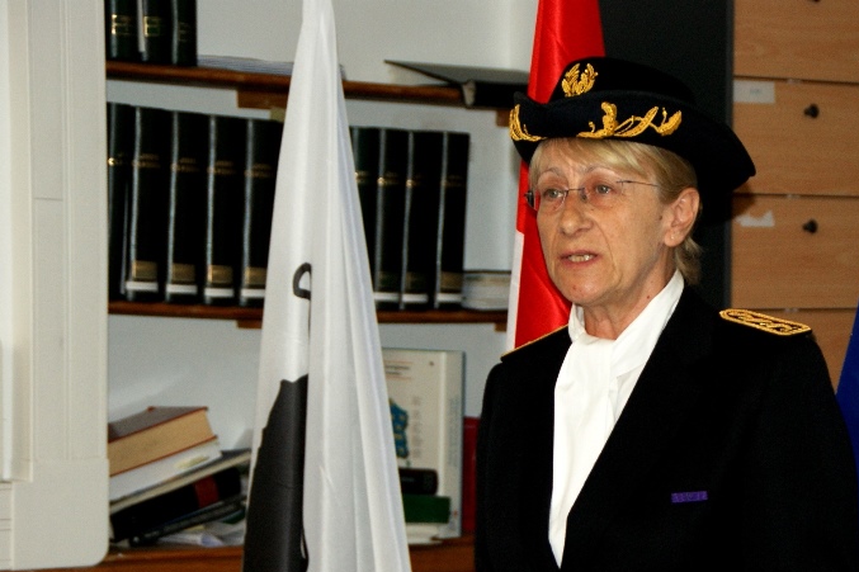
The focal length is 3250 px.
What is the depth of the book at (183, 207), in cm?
512.0
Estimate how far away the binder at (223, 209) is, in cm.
517.5
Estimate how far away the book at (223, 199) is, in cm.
517.5
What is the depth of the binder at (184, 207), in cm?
512.0
